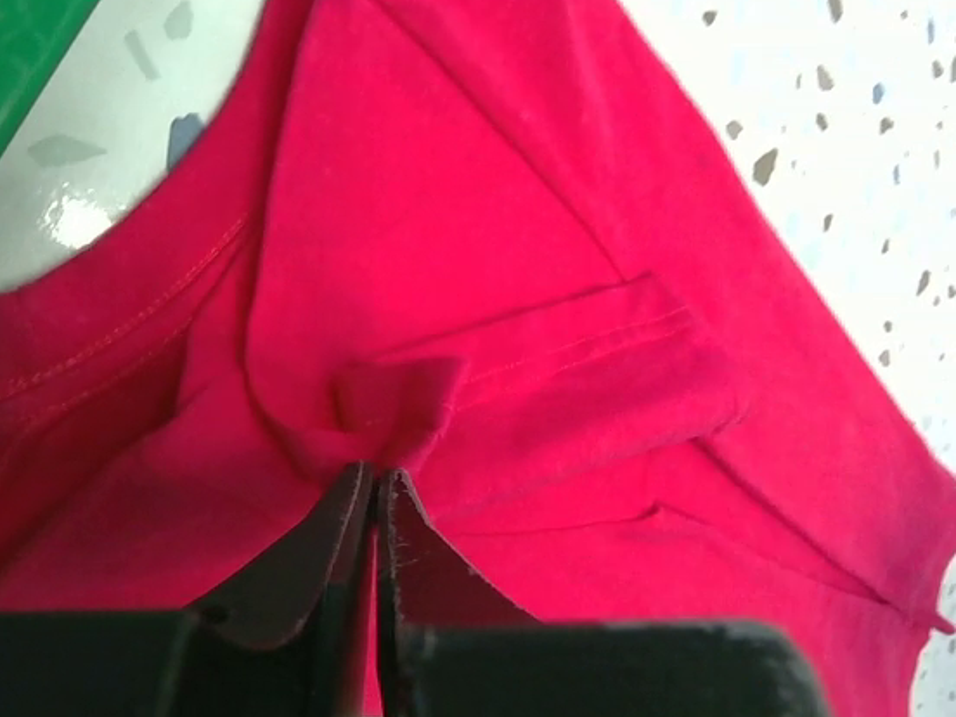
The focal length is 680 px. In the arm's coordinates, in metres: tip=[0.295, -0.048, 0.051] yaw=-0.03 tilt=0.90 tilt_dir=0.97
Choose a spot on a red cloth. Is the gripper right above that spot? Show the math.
Red cloth: at (511, 284)
Spot straight below the gripper: (299, 445)
Gap right in the picture ≈ 0.082 m
Gap up in the picture ≈ 0.043 m
Picture right, in the arm's axes = (cos(yaw), sin(yaw)) = (cos(-0.03), sin(-0.03)) = (1.000, -0.030)
Picture up, in the arm's axes = (-sin(yaw), cos(yaw)) = (0.030, 1.000)
Move = gap right × picture right + gap up × picture up = 0.082 × (1.000, -0.030) + 0.043 × (0.030, 1.000) = (0.083, 0.041) m
Target = tip + move = (0.295, -0.048) + (0.083, 0.041) = (0.378, -0.007) m
Length of the move = √(0.083² + 0.041²) = 0.093 m
Lined up (within 0.02 m)? 0.093 ≥ 0.02, so no
